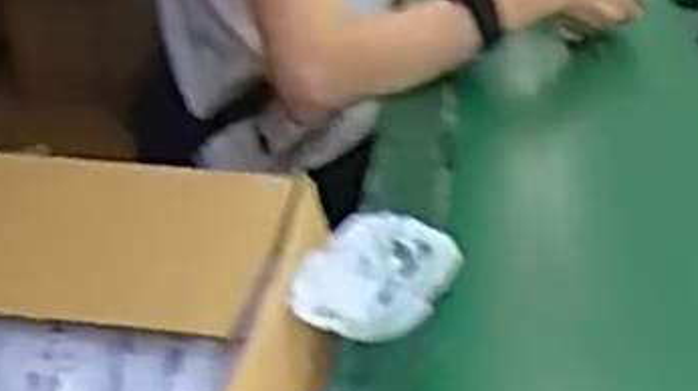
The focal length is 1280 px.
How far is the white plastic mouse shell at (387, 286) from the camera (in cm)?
76.0
